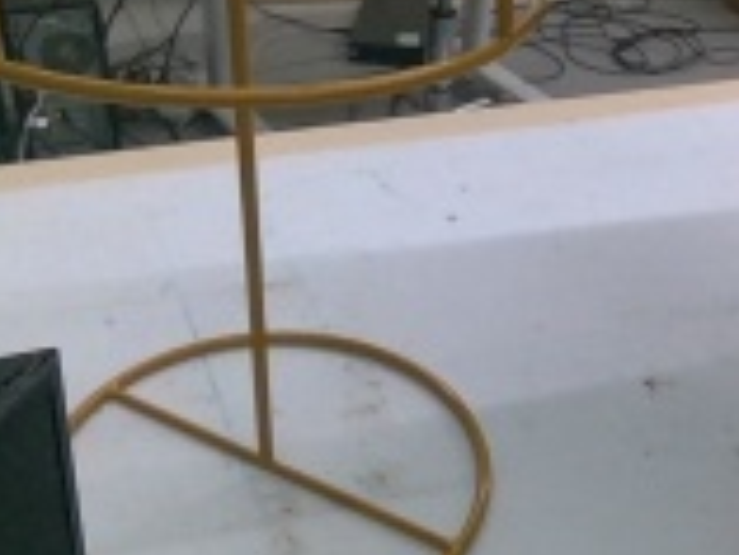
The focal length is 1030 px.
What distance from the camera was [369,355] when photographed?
0.429 m

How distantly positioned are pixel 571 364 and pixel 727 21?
263.3cm

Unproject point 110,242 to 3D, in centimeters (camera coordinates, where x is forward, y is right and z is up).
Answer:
(51.2, -12.4, 1.6)

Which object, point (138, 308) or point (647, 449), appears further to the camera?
point (138, 308)

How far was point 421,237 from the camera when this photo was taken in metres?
0.517

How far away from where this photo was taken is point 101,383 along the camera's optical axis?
0.419m

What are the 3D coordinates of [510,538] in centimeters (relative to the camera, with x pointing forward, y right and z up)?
(34.5, 4.9, -9.0)

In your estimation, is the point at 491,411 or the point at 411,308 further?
the point at 411,308

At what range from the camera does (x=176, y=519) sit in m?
0.355

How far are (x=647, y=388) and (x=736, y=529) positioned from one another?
8.2 centimetres

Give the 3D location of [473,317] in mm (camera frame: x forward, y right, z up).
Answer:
(458, 47, -18)

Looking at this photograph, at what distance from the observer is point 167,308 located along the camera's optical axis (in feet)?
1.520

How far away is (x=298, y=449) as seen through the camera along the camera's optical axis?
0.384m

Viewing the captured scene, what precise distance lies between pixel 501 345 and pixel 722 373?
95mm

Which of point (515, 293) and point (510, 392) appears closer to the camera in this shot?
point (510, 392)

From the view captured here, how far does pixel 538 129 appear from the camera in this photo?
0.627 metres

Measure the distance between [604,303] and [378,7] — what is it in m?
2.285

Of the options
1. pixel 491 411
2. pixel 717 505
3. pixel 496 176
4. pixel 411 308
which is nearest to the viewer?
pixel 717 505

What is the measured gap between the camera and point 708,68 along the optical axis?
247.0 cm

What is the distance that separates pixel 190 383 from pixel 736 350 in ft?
0.765

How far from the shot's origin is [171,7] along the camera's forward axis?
2781mm

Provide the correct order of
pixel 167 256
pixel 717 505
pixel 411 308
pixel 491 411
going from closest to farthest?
1. pixel 717 505
2. pixel 491 411
3. pixel 411 308
4. pixel 167 256

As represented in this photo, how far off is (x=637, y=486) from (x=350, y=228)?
0.216m
